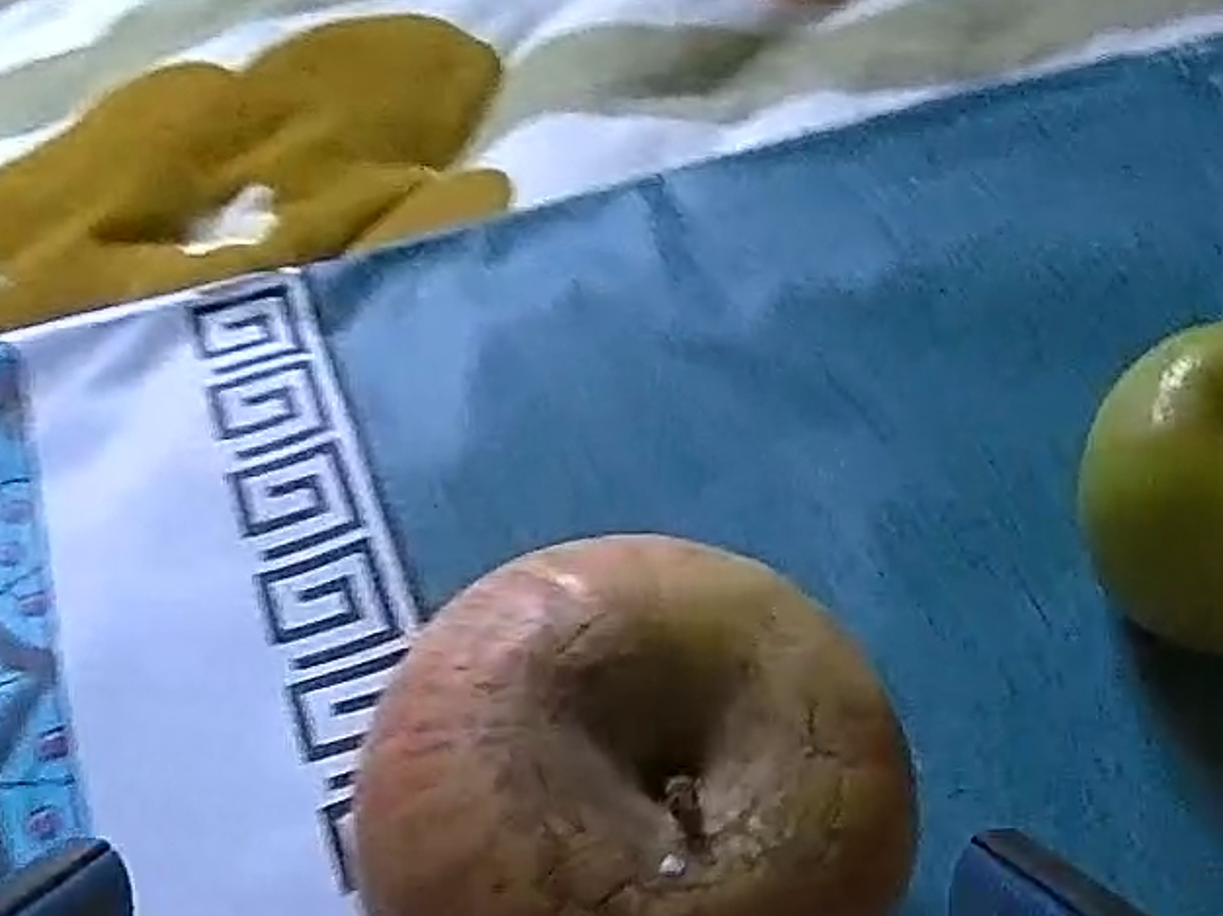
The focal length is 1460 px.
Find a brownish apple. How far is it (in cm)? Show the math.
Pixel: (635, 780)
Edge pixels: (370, 915), (891, 707)
Size in the image = √((891 - 370)² + (915 - 707)²) = 561 px
Real size ≈ 6.8 cm
Depth = focal length · real size / size in the image = 1460 · 6.8 / 561 = 17.7 cm
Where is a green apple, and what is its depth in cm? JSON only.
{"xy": [1210, 559], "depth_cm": 21.0}
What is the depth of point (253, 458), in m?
0.278
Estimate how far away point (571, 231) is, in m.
0.314
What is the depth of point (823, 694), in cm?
17.3
